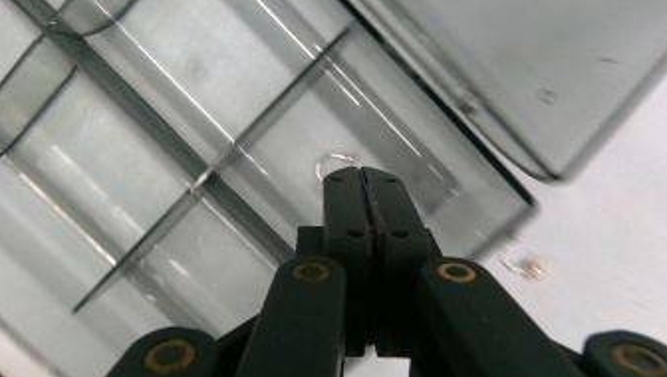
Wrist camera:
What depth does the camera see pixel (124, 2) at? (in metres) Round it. 0.13 metres
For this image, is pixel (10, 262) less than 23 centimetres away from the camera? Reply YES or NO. YES
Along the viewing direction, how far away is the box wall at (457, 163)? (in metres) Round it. 0.14 metres
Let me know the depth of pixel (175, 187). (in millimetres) 146 millimetres
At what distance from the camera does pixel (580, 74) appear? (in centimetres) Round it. 13 centimetres
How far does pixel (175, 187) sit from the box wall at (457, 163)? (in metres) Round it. 0.09 metres
